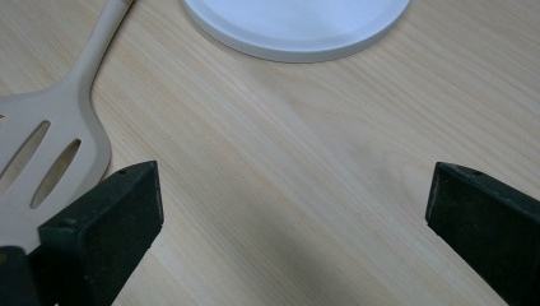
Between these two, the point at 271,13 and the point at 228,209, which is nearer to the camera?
the point at 228,209

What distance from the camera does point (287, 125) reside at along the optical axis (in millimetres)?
193

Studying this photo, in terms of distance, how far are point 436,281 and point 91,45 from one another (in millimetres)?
279

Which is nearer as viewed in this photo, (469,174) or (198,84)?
(469,174)

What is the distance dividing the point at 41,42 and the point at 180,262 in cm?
20.1

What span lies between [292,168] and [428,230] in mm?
93

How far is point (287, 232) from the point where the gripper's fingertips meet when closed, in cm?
7.0

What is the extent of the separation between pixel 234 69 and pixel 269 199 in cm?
10.1

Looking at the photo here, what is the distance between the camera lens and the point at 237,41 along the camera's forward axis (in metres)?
0.205

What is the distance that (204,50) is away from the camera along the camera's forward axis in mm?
214

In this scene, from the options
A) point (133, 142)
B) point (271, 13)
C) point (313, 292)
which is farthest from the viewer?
point (271, 13)

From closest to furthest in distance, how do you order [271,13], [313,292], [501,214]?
[501,214], [313,292], [271,13]

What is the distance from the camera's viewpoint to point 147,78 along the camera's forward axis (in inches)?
8.04

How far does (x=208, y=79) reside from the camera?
0.205 m

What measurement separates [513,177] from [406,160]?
0.072m

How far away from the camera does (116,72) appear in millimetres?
206

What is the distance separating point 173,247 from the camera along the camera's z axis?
16.4 cm

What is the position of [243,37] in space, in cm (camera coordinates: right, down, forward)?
(-1.9, -8.5, 20.5)

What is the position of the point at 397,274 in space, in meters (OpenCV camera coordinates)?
(0.076, 0.072, 0.162)

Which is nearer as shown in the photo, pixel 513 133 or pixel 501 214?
pixel 501 214

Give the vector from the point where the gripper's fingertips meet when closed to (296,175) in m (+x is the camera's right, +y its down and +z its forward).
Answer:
(0.009, 0.008, 0.069)

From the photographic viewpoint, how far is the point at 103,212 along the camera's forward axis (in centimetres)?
6.2

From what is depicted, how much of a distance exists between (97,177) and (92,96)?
6.6 centimetres

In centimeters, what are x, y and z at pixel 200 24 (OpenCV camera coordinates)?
(-5.4, -10.0, 21.7)

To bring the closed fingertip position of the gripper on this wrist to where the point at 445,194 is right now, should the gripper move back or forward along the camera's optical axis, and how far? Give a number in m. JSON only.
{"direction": "back", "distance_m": 0.029}

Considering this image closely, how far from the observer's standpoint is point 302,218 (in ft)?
0.564

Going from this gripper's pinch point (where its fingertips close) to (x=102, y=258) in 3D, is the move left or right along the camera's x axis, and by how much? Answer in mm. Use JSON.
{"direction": "left", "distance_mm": 46}
